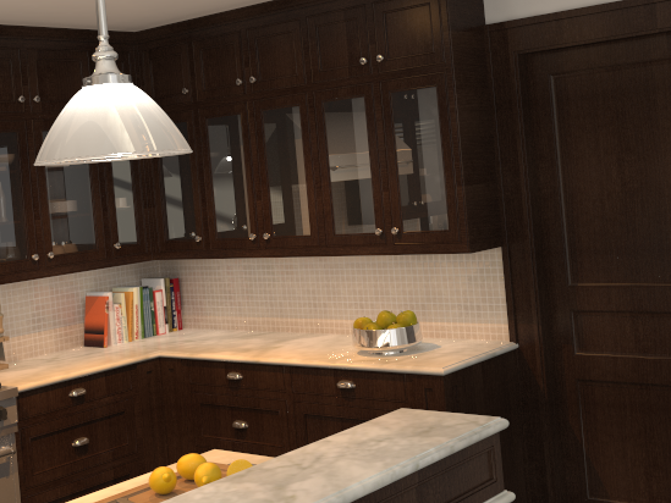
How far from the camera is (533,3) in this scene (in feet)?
15.3

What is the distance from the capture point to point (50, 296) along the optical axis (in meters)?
5.69

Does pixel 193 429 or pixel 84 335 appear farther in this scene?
pixel 84 335

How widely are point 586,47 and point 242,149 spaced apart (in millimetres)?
1758

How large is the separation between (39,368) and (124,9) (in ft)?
5.86

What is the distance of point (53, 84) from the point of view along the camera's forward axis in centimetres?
536

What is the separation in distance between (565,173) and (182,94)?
6.73 feet

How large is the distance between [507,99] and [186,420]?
2.22m

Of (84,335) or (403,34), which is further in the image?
(84,335)

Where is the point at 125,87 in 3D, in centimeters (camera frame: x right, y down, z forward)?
(-42, -32, 210)

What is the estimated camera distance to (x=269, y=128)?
17.3 ft

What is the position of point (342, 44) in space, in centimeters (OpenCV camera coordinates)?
(3, -96, 495)

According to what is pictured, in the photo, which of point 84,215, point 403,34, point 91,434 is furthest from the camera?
point 84,215

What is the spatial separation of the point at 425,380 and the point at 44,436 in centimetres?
178

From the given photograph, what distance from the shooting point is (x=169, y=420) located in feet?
18.0

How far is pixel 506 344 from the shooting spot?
485 cm

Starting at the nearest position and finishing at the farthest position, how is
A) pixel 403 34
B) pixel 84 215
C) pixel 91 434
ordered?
pixel 403 34
pixel 91 434
pixel 84 215

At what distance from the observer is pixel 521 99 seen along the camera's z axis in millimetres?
4759

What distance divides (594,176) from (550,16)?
712 mm

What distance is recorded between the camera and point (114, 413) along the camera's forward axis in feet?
17.2

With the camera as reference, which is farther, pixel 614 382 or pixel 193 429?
pixel 193 429

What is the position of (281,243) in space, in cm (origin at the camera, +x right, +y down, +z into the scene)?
(-27, -4, 531)

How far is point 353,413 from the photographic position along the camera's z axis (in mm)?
4757
